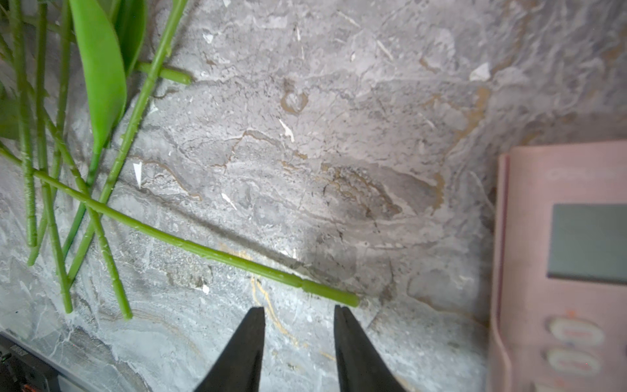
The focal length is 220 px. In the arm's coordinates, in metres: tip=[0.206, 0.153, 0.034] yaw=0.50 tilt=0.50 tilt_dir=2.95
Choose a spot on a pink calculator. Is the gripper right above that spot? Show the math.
Pink calculator: pixel (560, 271)
Where the gripper would land: (322, 285)
Gap right in the image ≈ 0.084 m
Gap up in the image ≈ 0.031 m
Image right, in the arm's axes = (cos(yaw), sin(yaw)) = (cos(0.50), sin(0.50)) = (0.878, 0.479)
Image up, in the arm's axes = (-sin(yaw), cos(yaw)) = (-0.479, 0.878)
Move = gap right · image right + gap up · image up = 0.084 · (0.878, 0.479) + 0.031 · (-0.479, 0.878) = (0.059, 0.067) m
Target = tip + move = (0.206, 0.153) + (0.059, 0.067) = (0.265, 0.220) m
Length of the move = √(0.059² + 0.067²) = 0.089 m
Lined up (within 0.02 m)? 0.089 ≥ 0.02, so no
